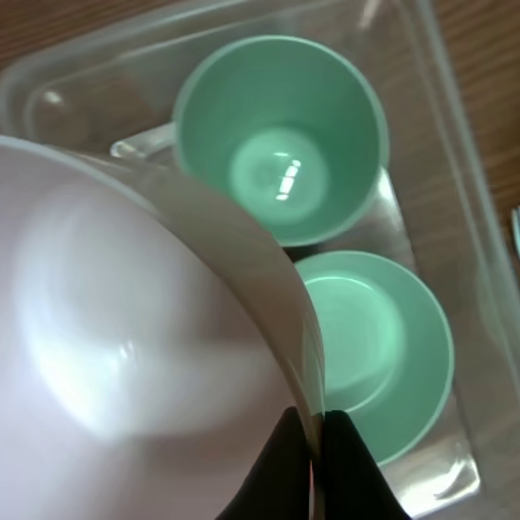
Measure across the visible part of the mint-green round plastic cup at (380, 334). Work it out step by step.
Actual span: about 11.3 cm
Edge pixels: (364, 254), (404, 450)
Span in pixels = sqrt((404 - 364)^2 + (450 - 254)^2) = 200 px
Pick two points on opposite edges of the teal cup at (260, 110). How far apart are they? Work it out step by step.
Actual span: about 8.0 cm
Edge pixels: (200, 65), (371, 195)
Span in pixels = sqrt((371 - 200)^2 + (195 - 65)^2) = 215 px
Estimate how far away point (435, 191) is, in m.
0.302
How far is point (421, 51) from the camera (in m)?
0.297
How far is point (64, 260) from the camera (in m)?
0.128
